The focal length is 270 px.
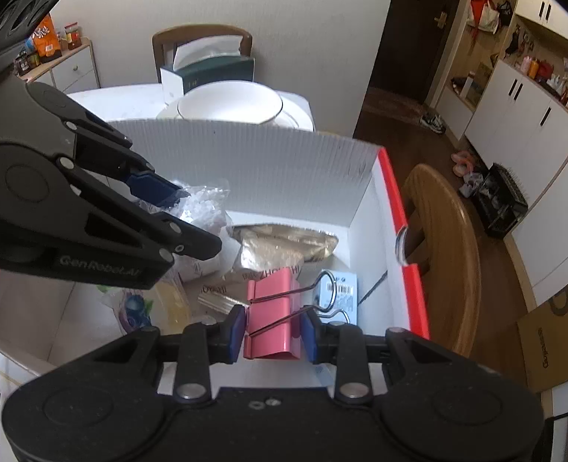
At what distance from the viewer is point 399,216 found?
6.76 inches

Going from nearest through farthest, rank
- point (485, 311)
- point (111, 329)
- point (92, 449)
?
point (92, 449) < point (111, 329) < point (485, 311)

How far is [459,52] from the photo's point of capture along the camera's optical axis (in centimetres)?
183.8

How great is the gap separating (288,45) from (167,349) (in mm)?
1181

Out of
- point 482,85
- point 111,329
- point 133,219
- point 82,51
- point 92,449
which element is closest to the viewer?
point 92,449

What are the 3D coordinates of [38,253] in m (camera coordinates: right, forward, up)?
(-0.074, 0.058, -0.006)

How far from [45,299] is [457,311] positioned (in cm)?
38.5

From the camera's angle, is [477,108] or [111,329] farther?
[477,108]

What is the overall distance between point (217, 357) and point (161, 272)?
0.136 ft

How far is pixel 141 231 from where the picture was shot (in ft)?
0.357

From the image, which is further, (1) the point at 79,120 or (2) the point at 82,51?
(2) the point at 82,51

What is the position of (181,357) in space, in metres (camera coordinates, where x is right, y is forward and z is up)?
(-0.028, 0.066, -0.034)

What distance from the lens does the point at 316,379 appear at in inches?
7.79

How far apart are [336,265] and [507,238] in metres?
1.847

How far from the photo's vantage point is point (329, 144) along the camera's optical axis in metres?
0.222

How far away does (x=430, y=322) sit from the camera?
27.2 centimetres

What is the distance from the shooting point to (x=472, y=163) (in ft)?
5.974

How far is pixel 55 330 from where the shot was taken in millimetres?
179

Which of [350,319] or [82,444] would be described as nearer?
[82,444]

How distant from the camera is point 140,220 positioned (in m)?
0.106

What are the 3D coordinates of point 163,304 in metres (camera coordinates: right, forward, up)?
(-0.084, 0.175, -0.051)

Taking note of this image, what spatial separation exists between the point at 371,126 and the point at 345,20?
1.256 m

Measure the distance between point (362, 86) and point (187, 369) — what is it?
50.15 inches
